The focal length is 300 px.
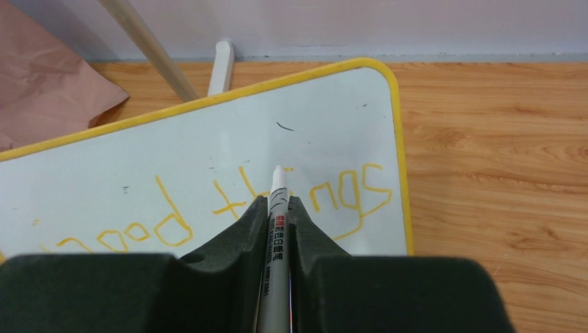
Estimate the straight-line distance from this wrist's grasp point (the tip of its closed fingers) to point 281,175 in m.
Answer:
0.028

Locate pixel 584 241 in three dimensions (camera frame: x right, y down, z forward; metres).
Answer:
(0.327, 0.085, 0.329)

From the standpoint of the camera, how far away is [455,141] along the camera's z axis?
0.411 m

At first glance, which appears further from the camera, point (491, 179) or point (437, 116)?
point (437, 116)

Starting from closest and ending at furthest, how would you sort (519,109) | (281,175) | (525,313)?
(281,175) → (525,313) → (519,109)

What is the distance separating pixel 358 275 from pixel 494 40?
56.6 centimetres

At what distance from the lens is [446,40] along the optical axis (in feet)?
1.558

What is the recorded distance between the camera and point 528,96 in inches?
16.52

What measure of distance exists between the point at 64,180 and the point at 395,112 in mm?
252

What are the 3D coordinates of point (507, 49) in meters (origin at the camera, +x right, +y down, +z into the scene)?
(0.342, -0.183, 0.467)

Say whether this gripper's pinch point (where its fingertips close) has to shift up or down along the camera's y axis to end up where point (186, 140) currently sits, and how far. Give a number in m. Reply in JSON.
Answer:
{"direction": "up", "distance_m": 0.037}

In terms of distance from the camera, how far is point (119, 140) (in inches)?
8.36

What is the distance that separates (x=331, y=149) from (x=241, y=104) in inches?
2.70

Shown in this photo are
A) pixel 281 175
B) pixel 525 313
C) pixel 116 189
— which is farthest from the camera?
pixel 525 313

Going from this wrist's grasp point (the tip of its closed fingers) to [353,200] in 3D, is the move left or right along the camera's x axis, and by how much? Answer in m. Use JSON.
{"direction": "right", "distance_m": 0.053}

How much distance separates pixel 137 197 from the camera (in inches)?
9.15

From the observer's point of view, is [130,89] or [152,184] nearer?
[152,184]

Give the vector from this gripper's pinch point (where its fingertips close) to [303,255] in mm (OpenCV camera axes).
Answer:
(9, 4, -71)

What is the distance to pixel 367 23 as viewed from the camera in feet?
1.561

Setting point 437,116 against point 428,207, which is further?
point 437,116

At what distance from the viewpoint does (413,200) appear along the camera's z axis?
387 mm

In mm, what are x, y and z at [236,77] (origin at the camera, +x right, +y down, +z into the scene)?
(-102, -163, 554)

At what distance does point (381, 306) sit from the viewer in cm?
3.1

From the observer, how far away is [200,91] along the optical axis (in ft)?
1.817

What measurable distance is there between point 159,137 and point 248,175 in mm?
68

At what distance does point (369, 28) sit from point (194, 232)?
1.381 feet

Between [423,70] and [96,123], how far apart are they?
0.597 meters
